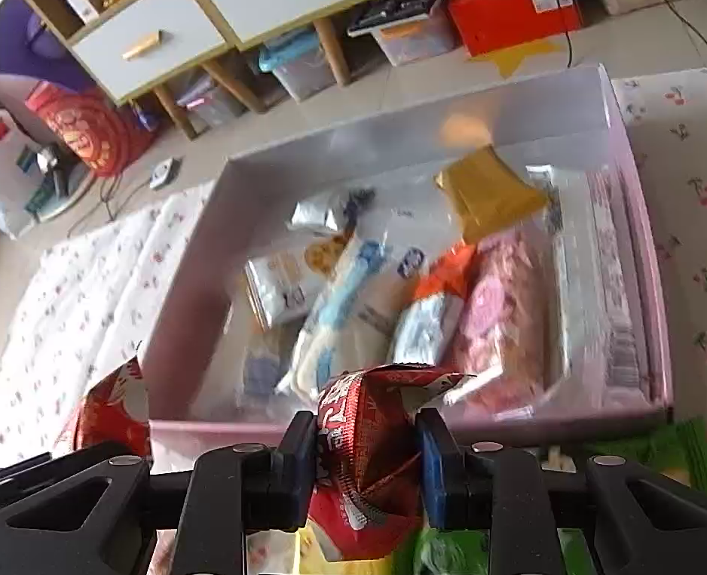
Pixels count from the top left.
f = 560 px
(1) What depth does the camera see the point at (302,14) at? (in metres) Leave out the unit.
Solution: 0.99
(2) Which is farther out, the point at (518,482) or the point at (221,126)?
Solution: point at (221,126)
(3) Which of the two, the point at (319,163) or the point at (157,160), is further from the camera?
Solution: point at (157,160)
